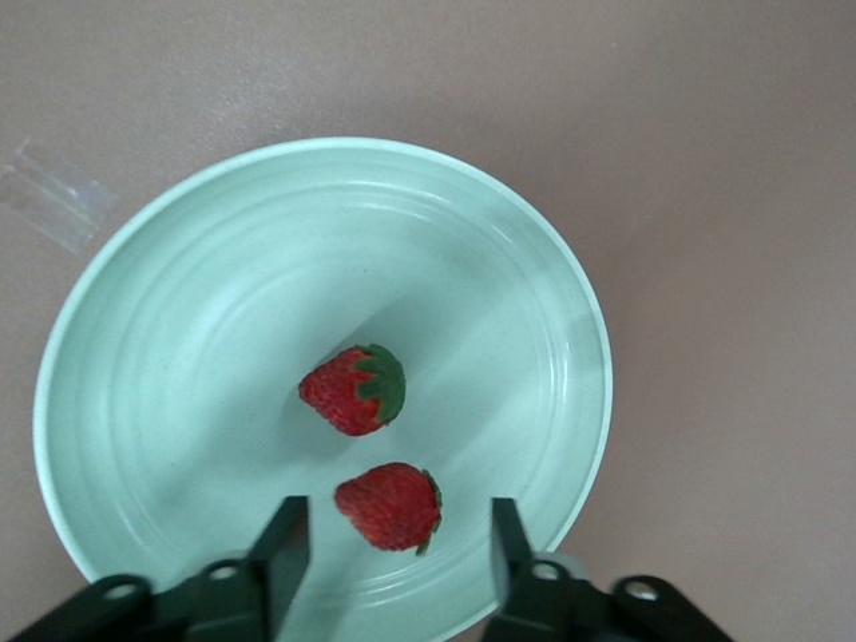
Looking down the gripper's axis, the fingertips are behind the plate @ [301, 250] by 27 mm.
From the lens, the red strawberry @ [355, 391] is about 173 mm away.
Centering the tool tip on the plate calls for a sideways translation of 36 mm left.
